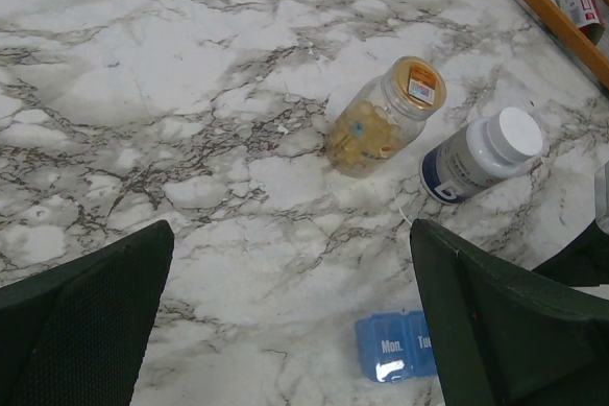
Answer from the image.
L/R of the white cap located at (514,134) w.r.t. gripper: right
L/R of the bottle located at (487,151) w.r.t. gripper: right
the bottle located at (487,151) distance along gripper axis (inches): 4.5
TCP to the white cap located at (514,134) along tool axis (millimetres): 117
